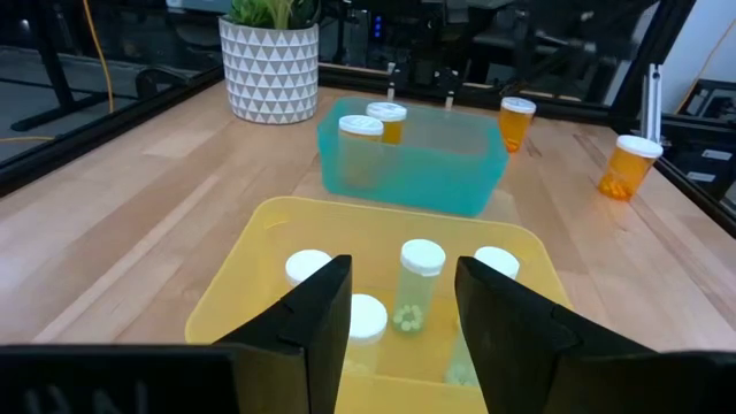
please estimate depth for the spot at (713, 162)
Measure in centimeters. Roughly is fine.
about 67 cm
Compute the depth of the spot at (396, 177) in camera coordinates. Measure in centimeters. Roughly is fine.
about 37 cm
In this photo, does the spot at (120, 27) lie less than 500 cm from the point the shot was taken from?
yes
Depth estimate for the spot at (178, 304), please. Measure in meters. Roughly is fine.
about 0.26 m
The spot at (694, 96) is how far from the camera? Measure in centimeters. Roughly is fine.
about 245 cm
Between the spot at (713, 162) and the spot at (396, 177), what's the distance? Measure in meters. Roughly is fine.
about 0.67 m
